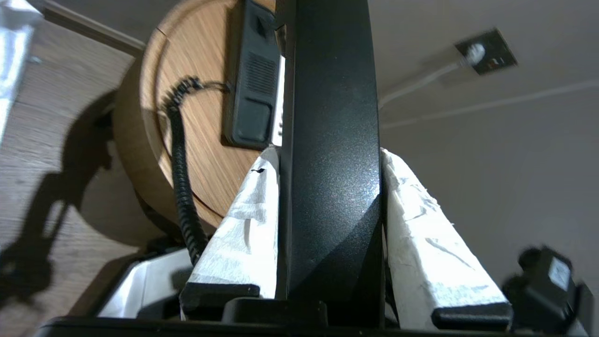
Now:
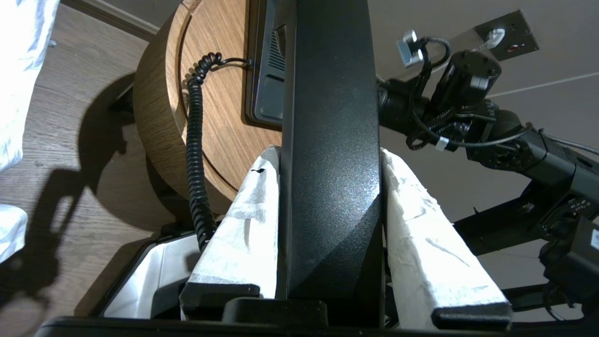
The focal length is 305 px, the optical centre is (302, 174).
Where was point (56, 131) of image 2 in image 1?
[39, 148]
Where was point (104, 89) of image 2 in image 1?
[89, 105]
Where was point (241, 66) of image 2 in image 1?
[220, 89]
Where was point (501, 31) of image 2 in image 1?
[480, 47]
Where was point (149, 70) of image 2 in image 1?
[126, 95]
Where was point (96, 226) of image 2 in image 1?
[79, 243]
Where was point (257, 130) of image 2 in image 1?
[236, 152]
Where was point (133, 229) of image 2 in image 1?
[117, 245]
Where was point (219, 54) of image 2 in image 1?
[196, 78]
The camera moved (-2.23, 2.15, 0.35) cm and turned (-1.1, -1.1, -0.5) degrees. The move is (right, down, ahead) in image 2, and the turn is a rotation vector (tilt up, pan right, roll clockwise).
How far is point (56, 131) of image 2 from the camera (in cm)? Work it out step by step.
Match in image 1: (39, 148)
Lens distortion: small
Corrected for the turn = (39, 148) rotated by (1.1, 1.1, 0.5) degrees = (49, 140)
Disparity in y = 140 - 131 = 9 px, too small to triangulate
Estimated depth ≈ 73.6 cm
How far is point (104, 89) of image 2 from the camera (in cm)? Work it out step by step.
Match in image 1: (89, 105)
Lens distortion: small
Corrected for the turn = (89, 105) rotated by (1.1, 1.1, 0.5) degrees = (97, 98)
Disparity in y = 98 - 89 = 9 px, too small to triangulate
Estimated depth ≈ 79.8 cm
